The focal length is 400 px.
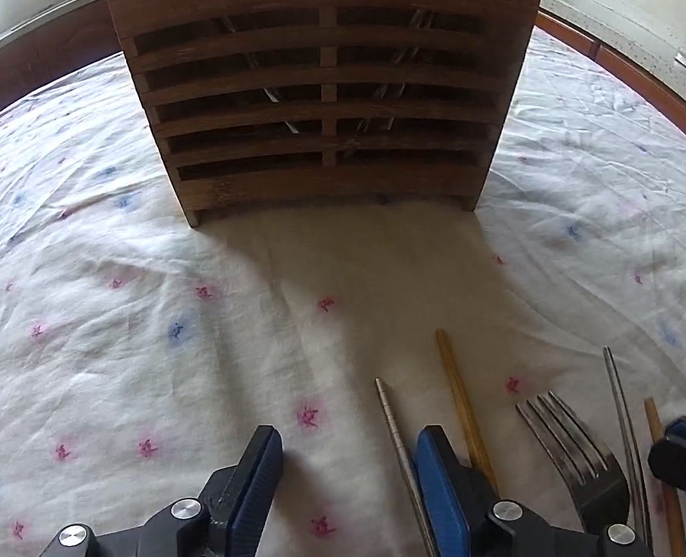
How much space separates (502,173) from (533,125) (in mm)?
83

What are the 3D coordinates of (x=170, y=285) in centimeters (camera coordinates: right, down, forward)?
(-7.1, 0.1, 15.4)

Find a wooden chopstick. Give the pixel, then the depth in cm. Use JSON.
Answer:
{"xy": [459, 390], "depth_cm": 12.8}

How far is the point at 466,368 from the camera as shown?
0.443 ft

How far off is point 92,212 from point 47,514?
0.155 meters

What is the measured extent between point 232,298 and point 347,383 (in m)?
0.057

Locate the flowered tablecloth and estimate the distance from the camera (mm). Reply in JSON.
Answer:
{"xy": [76, 313], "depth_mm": 147}

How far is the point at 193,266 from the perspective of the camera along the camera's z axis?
6.35 inches

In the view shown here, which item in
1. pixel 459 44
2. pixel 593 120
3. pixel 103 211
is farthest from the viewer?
pixel 593 120

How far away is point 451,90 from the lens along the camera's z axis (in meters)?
0.142

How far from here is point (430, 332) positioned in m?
0.144

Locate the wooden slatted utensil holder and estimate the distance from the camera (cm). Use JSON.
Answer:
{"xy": [327, 88], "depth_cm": 13.5}

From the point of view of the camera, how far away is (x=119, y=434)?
116mm

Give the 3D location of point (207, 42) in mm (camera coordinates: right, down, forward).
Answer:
(-45, -83, 114)

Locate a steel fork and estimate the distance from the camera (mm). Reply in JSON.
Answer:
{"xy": [578, 461], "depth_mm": 108}

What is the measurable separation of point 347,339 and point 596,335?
0.107 m

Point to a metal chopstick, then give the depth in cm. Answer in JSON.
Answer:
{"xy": [404, 467], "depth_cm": 11.3}

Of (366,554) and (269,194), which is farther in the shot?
(269,194)

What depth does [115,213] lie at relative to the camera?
0.608 ft

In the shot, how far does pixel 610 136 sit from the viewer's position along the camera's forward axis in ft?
0.842

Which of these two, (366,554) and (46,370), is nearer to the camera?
(366,554)

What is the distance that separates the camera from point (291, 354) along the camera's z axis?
0.451 feet
